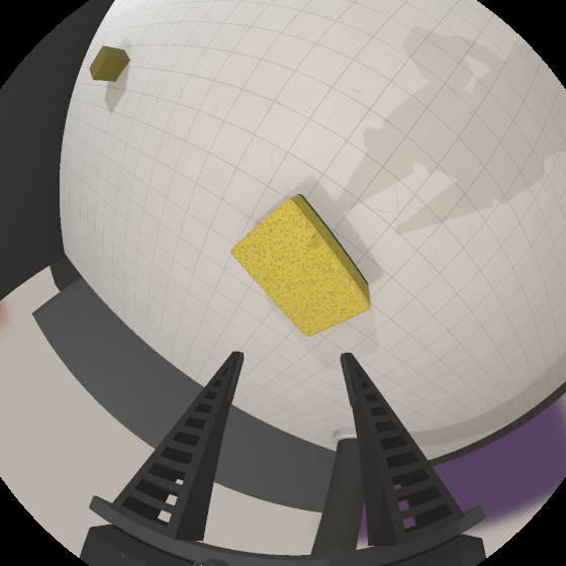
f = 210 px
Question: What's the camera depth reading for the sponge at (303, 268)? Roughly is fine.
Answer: around 15 centimetres

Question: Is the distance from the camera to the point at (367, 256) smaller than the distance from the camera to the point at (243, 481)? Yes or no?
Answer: yes

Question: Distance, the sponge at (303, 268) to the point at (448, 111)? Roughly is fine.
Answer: around 17 centimetres

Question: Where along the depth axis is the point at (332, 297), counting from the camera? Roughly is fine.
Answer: around 15 centimetres

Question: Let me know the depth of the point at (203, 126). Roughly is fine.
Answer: around 15 centimetres

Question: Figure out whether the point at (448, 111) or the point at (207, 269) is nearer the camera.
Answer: the point at (448, 111)

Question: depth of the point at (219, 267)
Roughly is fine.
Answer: around 22 centimetres

